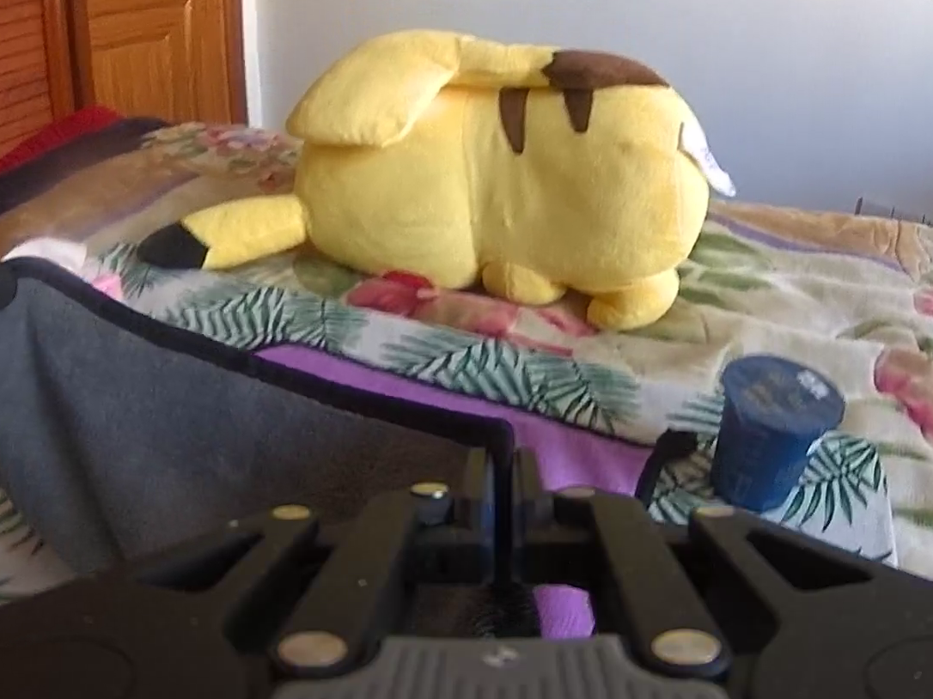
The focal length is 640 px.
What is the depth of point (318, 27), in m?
1.606
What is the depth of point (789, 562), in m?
0.072
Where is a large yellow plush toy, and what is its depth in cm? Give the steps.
Position in the image: (454, 159)
Endpoints: (428, 279), (462, 34)
Size in pixels = sqrt((462 - 428)^2 + (279 - 34)^2) = 247 px
True size ≈ 21.4 cm
Depth = focal length * true size / size in pixels = 640 * 21.4 / 247 = 55.4 cm
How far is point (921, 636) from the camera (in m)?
0.050
